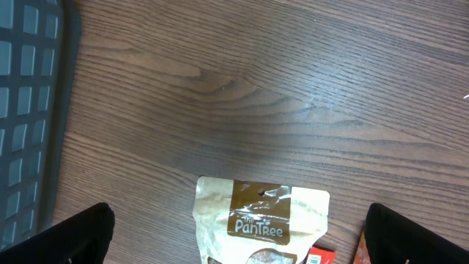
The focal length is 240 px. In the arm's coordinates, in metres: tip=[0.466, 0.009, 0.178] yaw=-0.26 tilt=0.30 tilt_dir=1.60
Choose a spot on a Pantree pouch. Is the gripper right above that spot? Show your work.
Pantree pouch: at (261, 220)
Where the gripper would land: (249, 136)
Error right in the picture: about 0.016 m
Error up in the picture: about -0.094 m
Picture right, in the arm's axes = (cos(yaw), sin(yaw)) = (cos(-0.26), sin(-0.26)) = (0.966, -0.257)
Picture up, in the arm's axes = (-sin(yaw), cos(yaw)) = (0.257, 0.966)
Move = error right * picture right + error up * picture up = 0.016 * (0.966, -0.257) + (-0.094) * (0.257, 0.966) = (-0.009, -0.095) m
Target = tip + move = (0.466, 0.009) + (-0.009, -0.095) = (0.457, -0.086) m
Distance to move = sqrt((-0.009)^2 + (-0.095)^2) = 0.095 m
Lined up (within 0.02 m)? 0.095 >= 0.02, so no
